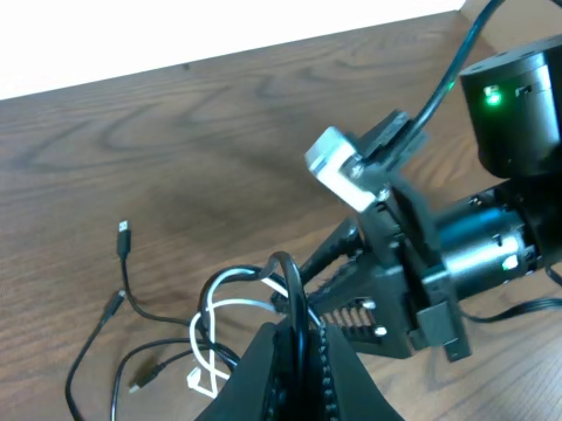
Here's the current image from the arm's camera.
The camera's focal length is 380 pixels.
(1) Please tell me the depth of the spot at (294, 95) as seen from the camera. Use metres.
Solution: Looks like 0.612 metres.
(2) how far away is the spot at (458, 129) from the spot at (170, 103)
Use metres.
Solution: Looks like 0.485 metres.
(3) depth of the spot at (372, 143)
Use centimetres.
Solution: Approximately 18.6 centimetres.
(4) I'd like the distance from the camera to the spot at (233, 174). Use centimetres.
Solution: The spot at (233, 174) sits about 52.2 centimetres away.
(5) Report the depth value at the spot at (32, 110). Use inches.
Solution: The spot at (32, 110) sits about 19.8 inches away.
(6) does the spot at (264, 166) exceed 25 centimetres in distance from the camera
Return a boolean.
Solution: True
